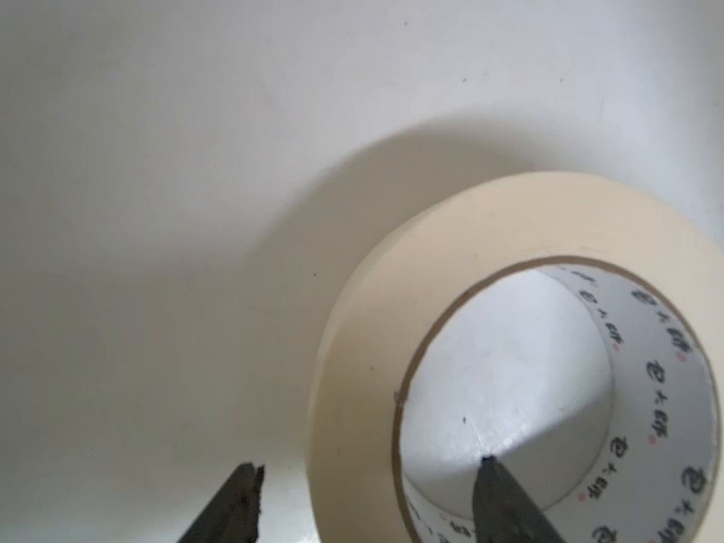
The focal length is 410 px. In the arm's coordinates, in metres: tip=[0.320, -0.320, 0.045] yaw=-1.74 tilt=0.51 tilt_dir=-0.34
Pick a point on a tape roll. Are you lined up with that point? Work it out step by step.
Tape roll: pixel (668, 515)
Where the gripper would land: (375, 488)
Offset right in the picture ≈ 0.075 m
Offset up in the picture ≈ -0.012 m
Picture right, in the arm's axes = (cos(yaw), sin(yaw)) = (cos(-1.74), sin(-1.74)) = (-0.168, -0.986)
Picture up, in the arm's axes = (-sin(yaw), cos(yaw)) = (0.986, -0.168)
Move = offset right × picture right + offset up × picture up = 0.075 × (-0.168, -0.986) + (-0.012) × (0.986, -0.168) = (-0.024, -0.072) m
New position = tip + move = (0.320, -0.320) + (-0.024, -0.072) = (0.296, -0.392) m
Length of the move = √((-0.024)² + (-0.072)²) = 0.076 m
Lined up (within 0.02 m)? 0.076 ≥ 0.02, so no
